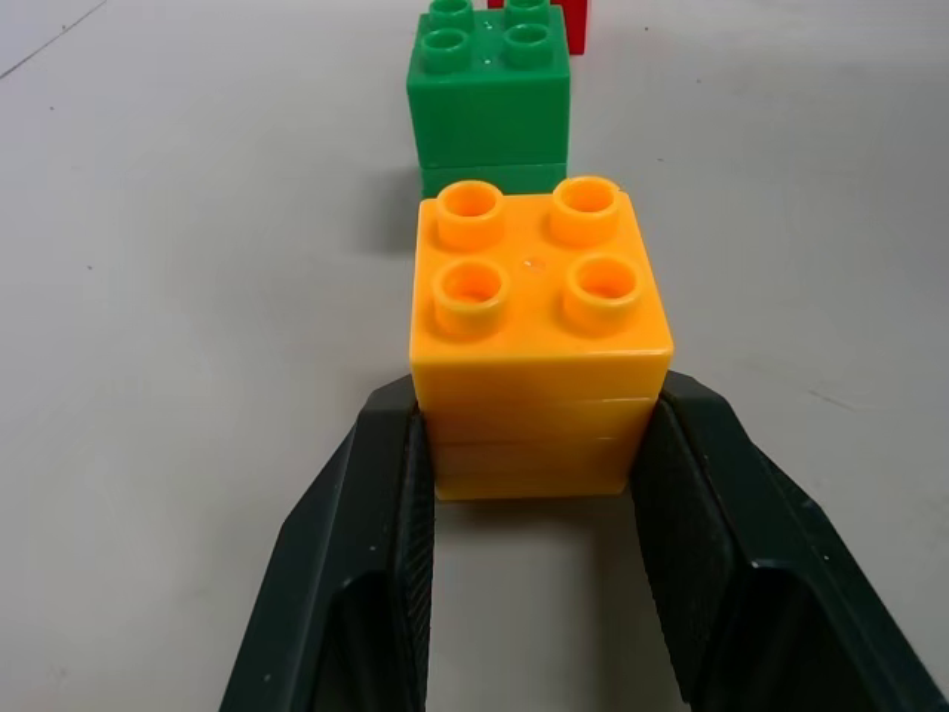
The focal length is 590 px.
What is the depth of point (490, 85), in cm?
9.9
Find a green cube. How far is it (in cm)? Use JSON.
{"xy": [491, 89], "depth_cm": 10.0}
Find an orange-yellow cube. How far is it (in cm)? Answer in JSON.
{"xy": [536, 333], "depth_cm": 7.2}
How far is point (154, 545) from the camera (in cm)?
8.2
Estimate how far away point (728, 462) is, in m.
0.07
